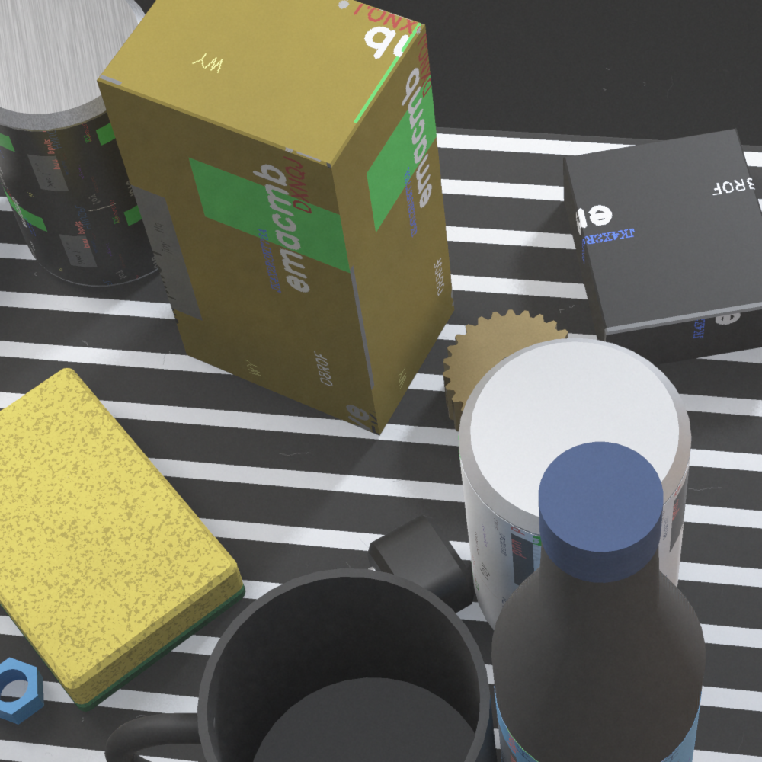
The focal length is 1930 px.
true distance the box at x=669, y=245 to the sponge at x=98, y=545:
245 mm
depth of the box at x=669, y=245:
744 mm
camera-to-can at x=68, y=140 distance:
709 mm
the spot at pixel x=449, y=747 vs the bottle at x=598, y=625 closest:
the bottle at x=598, y=625
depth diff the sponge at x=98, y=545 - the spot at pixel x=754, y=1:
-1089 mm
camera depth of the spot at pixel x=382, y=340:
706 mm
